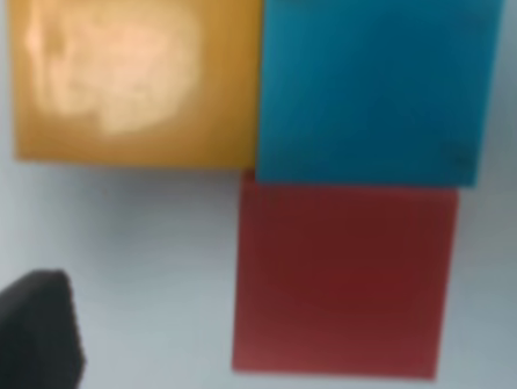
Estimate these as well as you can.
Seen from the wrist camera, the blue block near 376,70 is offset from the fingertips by 0.004 m to the right.
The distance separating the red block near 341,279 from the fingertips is 0.016 m.
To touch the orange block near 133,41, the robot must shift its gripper 0.038 m to the left, 0.040 m up and 0.018 m forward.
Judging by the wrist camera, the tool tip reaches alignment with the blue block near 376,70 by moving up.
